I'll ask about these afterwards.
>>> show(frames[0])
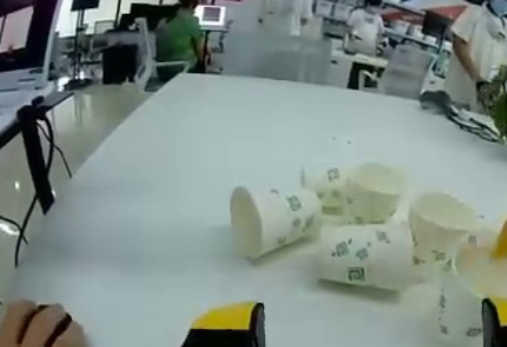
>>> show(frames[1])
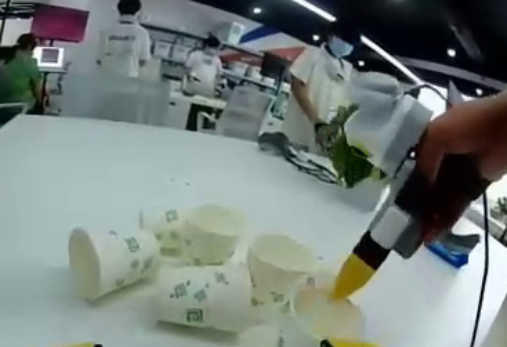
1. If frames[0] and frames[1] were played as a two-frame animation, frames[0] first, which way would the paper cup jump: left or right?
Left
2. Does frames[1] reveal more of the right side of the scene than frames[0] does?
Yes
